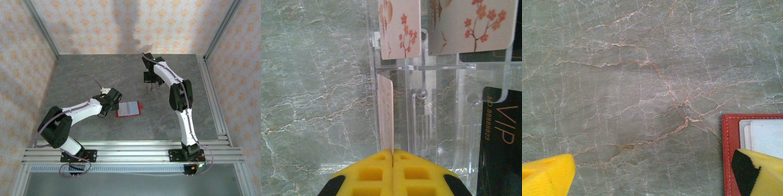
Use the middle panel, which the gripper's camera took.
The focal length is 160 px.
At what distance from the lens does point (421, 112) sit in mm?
136

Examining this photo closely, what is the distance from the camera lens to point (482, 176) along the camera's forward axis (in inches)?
3.55

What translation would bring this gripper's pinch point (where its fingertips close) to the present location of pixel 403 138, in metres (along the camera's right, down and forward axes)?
(0.009, 0.002, 0.048)

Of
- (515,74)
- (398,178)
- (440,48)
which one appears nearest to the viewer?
(398,178)

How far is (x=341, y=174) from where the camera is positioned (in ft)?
0.210

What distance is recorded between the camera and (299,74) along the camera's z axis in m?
0.126

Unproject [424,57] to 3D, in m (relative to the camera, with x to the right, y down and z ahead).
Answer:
(0.025, -0.031, 0.125)

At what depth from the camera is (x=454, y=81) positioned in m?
0.131

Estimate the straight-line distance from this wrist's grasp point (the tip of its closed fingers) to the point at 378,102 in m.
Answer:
0.050

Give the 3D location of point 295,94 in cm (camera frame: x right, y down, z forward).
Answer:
(-8.0, -0.1, 13.0)

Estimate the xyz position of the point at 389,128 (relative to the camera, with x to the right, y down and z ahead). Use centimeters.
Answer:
(-0.2, 1.9, 9.7)

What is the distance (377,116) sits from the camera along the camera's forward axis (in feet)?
0.445

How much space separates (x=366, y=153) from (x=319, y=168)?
0.047 meters

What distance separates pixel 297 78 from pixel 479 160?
14.2cm

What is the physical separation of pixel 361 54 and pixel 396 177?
93mm

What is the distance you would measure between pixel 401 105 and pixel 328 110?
0.202ft

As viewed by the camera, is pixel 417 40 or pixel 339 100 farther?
pixel 339 100

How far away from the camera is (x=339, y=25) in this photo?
0.390 feet

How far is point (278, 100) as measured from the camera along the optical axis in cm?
13.0

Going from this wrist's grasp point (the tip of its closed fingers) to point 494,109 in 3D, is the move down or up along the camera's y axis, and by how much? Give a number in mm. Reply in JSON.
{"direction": "up", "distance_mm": 29}

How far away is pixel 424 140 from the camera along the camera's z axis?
142mm

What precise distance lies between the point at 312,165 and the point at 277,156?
3.1cm

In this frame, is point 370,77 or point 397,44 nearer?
point 397,44

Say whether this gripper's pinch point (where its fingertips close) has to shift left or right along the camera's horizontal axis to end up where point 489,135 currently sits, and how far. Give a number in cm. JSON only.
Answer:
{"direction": "right", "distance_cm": 5.0}

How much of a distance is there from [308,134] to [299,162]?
0.030 m

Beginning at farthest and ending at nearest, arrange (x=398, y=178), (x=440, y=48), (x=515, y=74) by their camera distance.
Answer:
(x=515, y=74)
(x=440, y=48)
(x=398, y=178)

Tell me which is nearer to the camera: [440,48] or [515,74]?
[440,48]
